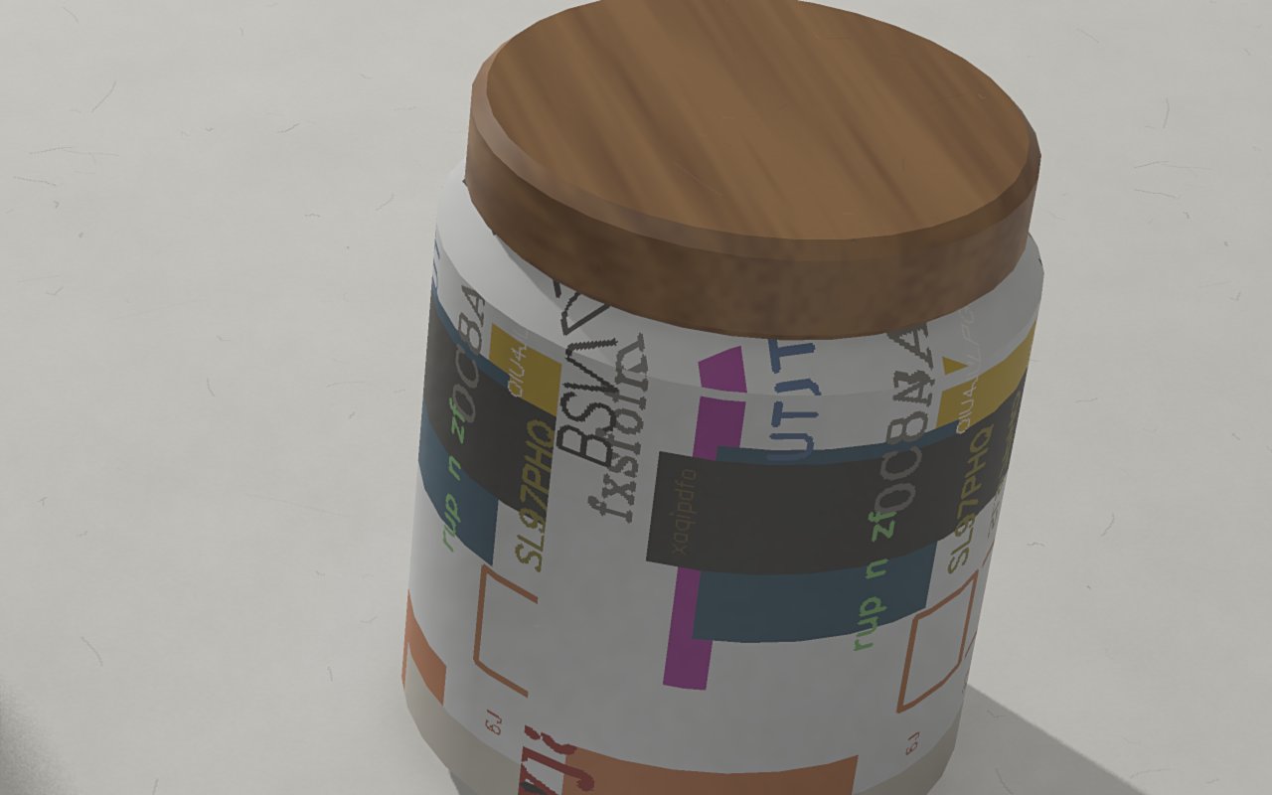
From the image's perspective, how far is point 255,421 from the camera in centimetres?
54.6

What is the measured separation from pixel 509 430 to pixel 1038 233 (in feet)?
0.771

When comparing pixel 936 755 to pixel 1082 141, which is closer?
pixel 936 755

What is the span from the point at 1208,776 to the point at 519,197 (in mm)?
153

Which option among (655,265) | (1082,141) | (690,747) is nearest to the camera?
(655,265)

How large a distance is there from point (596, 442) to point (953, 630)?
6.6 centimetres

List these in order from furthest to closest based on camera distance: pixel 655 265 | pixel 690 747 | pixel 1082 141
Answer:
pixel 1082 141 > pixel 690 747 > pixel 655 265

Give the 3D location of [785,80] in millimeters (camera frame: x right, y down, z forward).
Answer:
(21, -44, 440)

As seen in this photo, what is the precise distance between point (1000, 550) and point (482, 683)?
0.122 metres

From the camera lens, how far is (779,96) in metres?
0.435

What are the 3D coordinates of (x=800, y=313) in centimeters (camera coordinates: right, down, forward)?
(2.1, -1.1, 40.4)

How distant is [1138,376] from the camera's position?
59.0 cm

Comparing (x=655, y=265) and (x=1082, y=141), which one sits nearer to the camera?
(x=655, y=265)

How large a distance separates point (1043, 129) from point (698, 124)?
26.2cm

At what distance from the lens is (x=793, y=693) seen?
0.433 m

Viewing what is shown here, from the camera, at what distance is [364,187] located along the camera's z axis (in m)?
0.622

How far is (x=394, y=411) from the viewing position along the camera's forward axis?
55.3 centimetres

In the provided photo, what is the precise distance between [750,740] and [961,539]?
0.132 ft

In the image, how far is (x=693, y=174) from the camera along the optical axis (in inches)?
16.27

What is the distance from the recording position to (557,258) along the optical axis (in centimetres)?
41.1

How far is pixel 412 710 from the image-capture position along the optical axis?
469mm

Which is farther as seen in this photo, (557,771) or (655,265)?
(557,771)

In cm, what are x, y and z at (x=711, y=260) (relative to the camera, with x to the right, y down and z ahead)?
(1.0, -1.7, 40.1)
